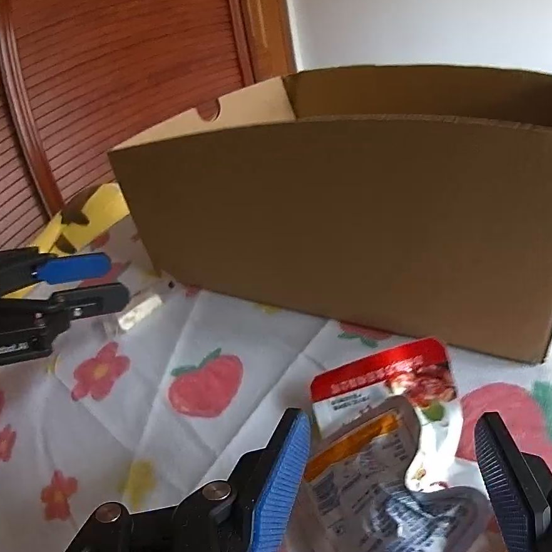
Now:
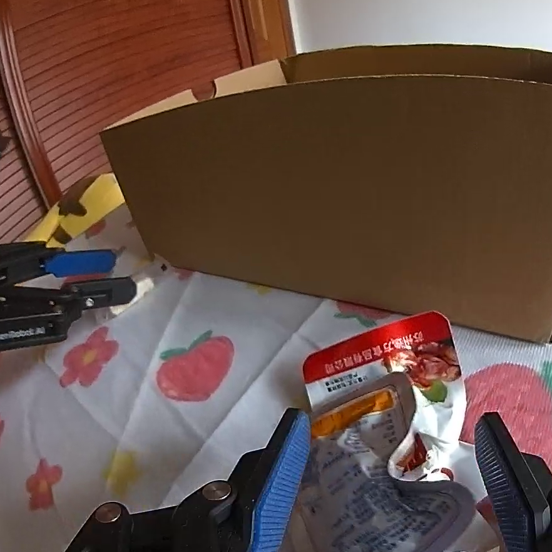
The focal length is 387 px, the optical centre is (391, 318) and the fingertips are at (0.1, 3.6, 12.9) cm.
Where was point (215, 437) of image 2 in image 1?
[226, 452]
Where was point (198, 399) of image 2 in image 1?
[209, 415]
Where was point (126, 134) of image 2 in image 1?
[132, 155]
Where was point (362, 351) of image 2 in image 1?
[365, 373]
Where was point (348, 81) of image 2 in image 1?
[350, 121]
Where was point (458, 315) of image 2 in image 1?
[454, 336]
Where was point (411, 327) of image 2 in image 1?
[411, 351]
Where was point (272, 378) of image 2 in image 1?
[280, 397]
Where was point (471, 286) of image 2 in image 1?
[466, 310]
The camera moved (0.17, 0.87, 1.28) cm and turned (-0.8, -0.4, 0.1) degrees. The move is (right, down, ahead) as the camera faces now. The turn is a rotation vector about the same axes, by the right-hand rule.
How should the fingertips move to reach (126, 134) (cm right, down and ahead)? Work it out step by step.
Same point in image 1: (132, 155)
Lens distortion: too large to triangulate
Estimated depth: about 18.2 cm
Right of the camera: about -16.8 cm
Down from the camera: about -11.7 cm
From the fingertips = (right, down, depth) - fingertips = (-16.8, -11.7, 18.2) - (0.1, 3.6, 12.9) = (-16.9, -15.3, 5.3) cm
Between the fingers? no
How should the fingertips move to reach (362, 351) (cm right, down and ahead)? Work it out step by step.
Same point in image 1: (365, 373)
Lens distortion: small
Without the rotation = (365, 373) rotated by (0.8, 0.4, -0.1) degrees = (368, 368)
Shift in y = 368 - 351 = 17 px
Pixels from centre = 368 - 318 = 50 px
Depth = (focal length * move down - pixels from centre * move ahead) / shift = (387 * 0.87 - 50 * 1.28) / 17 = (336.69 - 64) / 17 = 272.69 / 17 = 16.0 cm
Right of the camera = (x - centre x) * depth / focal length = (362 - 391) * 16.0 / 387 = -1.2 cm
Down from the camera = (y - centre y) * depth / focal length = (351 - 318) * 16.0 / 387 = 1.4 cm
From the fingertips = (right, down, depth) - fingertips = (-1.2, 1.4, 16.0) - (0.1, 3.6, 12.9) = (-1.3, -2.2, 3.1) cm
Between the fingers? no
